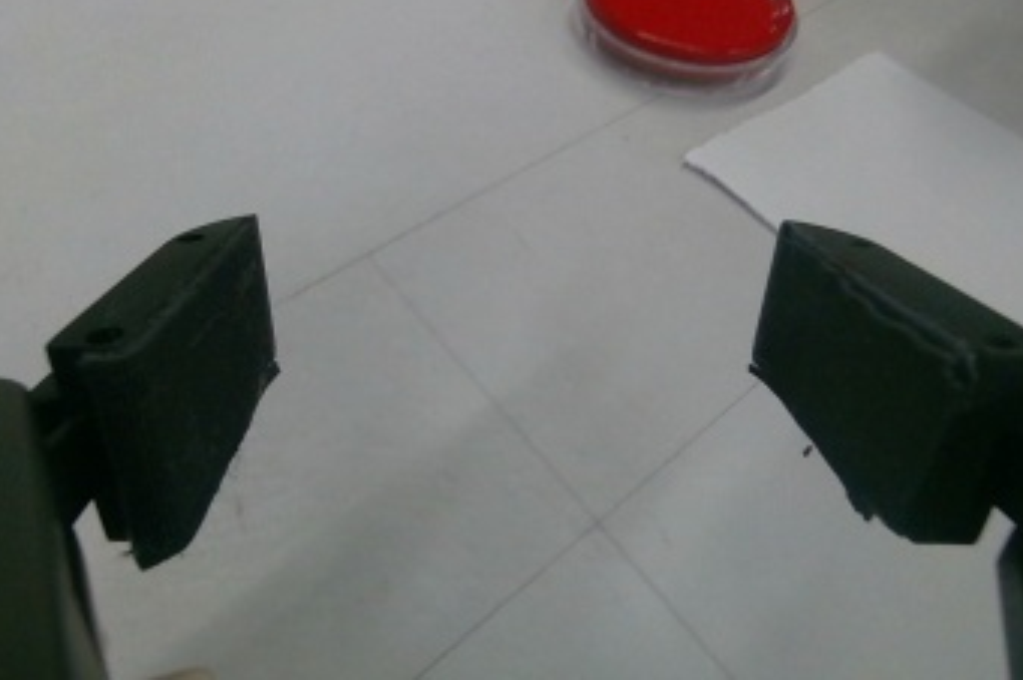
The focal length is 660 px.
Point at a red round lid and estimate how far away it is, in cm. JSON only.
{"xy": [696, 10], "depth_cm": 23.3}
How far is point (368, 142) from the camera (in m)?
0.206
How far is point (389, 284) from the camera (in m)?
0.177
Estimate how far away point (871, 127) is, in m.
0.223
